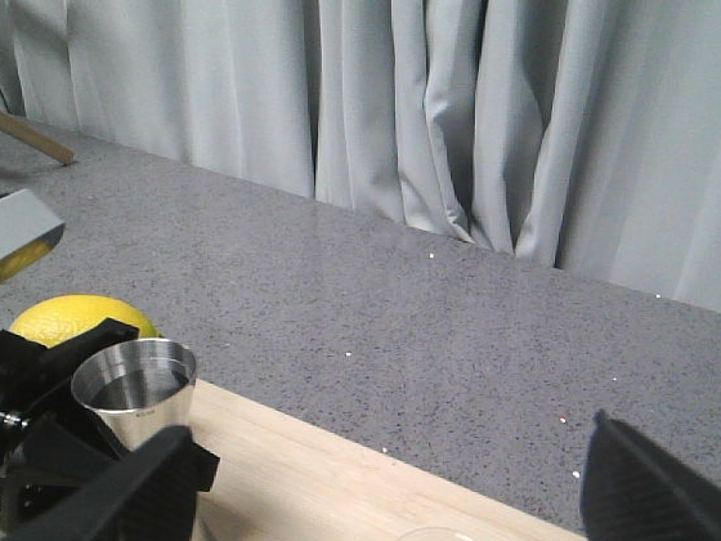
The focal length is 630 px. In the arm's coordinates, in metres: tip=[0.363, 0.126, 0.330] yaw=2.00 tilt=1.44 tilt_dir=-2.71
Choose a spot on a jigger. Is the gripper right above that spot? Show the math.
Jigger: pixel (135, 383)
Where the gripper would land: below the picture
Gap right in the picture ≈ -0.108 m
Gap up in the picture ≈ 0.129 m
Picture right, in the arm's axes = (cos(yaw), sin(yaw)) = (cos(2.00), sin(2.00)) = (-0.416, 0.909)
Picture up, in the arm's axes = (-sin(yaw), cos(yaw)) = (-0.909, -0.416)
Move = gap right × picture right + gap up × picture up = -0.108 × (-0.416, 0.909) + 0.129 × (-0.909, -0.416) = (-0.072, -0.152) m
New position = tip + move = (0.363, 0.126) + (-0.072, -0.152) = (0.291, -0.026) m
Length of the move = √((-0.072)² + (-0.152)²) = 0.168 m
Lined up (within 0.02 m)? 0.168 ≥ 0.02, so no
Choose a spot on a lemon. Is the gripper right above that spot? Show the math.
Lemon: pixel (58, 318)
Where the gripper would land: below the picture
Gap right in the picture ≈ -0.195 m
Gap up in the picture ≈ 0.237 m
Picture right, in the arm's axes = (cos(yaw), sin(yaw)) = (cos(2.00), sin(2.00)) = (-0.416, 0.909)
Picture up, in the arm's axes = (-sin(yaw), cos(yaw)) = (-0.909, -0.416)
Move = gap right × picture right + gap up × picture up = -0.195 × (-0.416, 0.909) + 0.237 × (-0.909, -0.416) = (-0.134, -0.276) m
New position = tip + move = (0.363, 0.126) + (-0.134, -0.276) = (0.229, -0.150) m
Length of the move = √((-0.134)² + (-0.276)²) = 0.307 m
Lined up (within 0.02 m)? 0.307 ≥ 0.02, so no
